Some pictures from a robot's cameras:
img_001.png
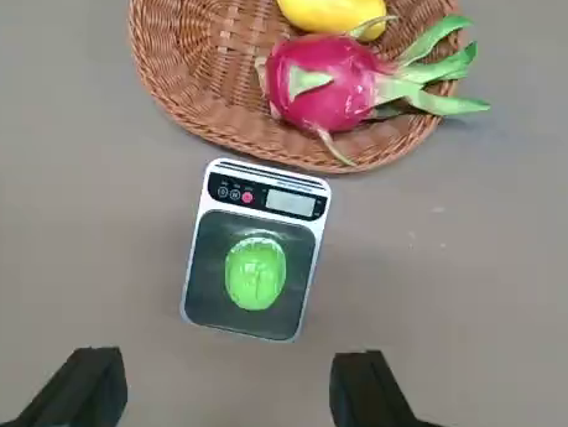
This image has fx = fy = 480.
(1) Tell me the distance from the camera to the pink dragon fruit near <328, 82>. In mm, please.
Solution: 434 mm
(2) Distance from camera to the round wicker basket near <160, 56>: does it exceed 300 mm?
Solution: yep
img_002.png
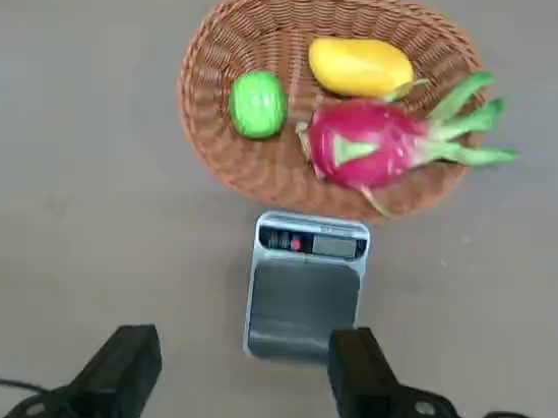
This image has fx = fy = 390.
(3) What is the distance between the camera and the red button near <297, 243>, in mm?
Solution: 511 mm
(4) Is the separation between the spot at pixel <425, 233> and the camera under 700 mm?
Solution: yep
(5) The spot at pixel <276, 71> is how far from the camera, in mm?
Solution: 485 mm
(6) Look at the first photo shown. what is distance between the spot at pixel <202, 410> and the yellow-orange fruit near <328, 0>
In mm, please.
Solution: 509 mm
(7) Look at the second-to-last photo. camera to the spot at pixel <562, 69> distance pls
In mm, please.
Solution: 554 mm
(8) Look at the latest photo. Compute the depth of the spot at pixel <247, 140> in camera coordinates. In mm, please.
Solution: 504 mm
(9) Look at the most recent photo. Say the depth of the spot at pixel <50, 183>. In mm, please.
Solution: 523 mm
